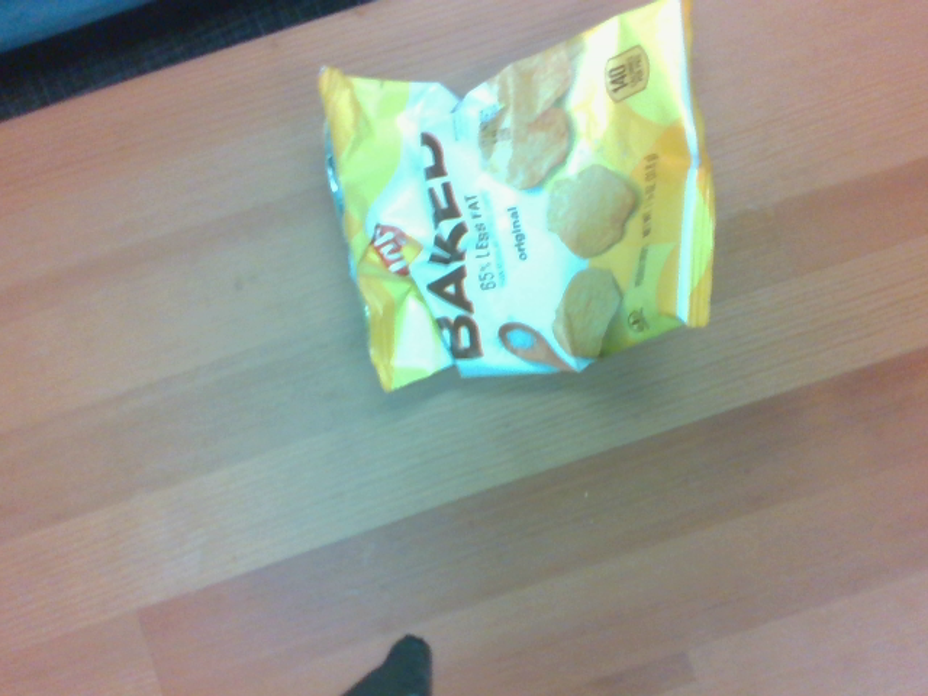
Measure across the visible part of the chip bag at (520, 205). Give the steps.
Actual size ≈ 14.0 cm
Opposite edges: (348, 240), (708, 167)
Apparent size = √((708 - 348)² + (240 - 167)²) = 367 px
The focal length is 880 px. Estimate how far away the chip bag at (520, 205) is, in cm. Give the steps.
Depth = focal length × actual size / apparent size = 880 × 14.0 / 367 = 33.6 cm
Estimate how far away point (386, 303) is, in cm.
35.0
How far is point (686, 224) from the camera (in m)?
0.319
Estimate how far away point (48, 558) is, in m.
0.377
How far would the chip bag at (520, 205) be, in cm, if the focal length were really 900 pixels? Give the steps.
Depth = focal length × actual size / apparent size = 900 × 14.0 / 367 = 34.3 cm
